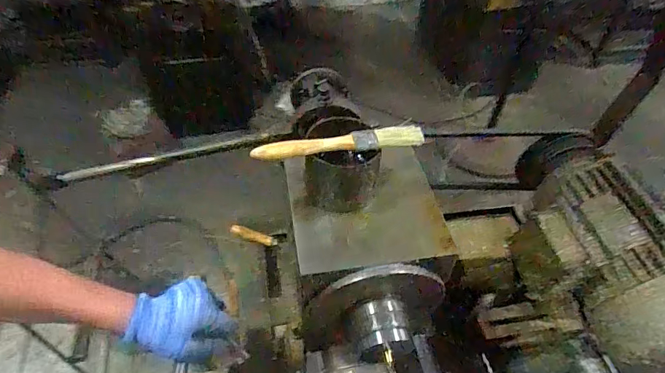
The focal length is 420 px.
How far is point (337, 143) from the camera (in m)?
0.392
